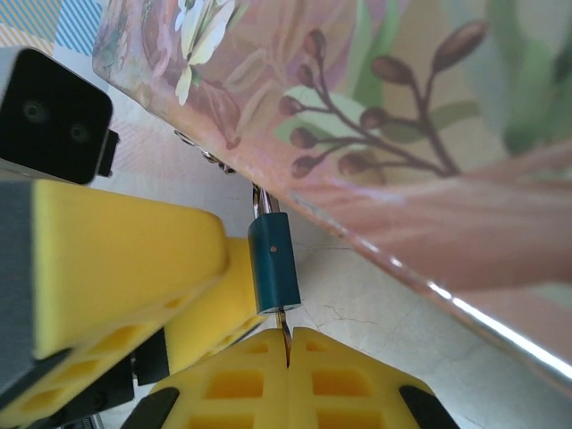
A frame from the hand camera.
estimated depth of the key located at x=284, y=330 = 89 mm.
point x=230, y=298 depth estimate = 126 mm.
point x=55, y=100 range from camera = 135 mm.
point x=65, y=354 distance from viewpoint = 63 mm.
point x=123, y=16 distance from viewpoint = 133 mm.
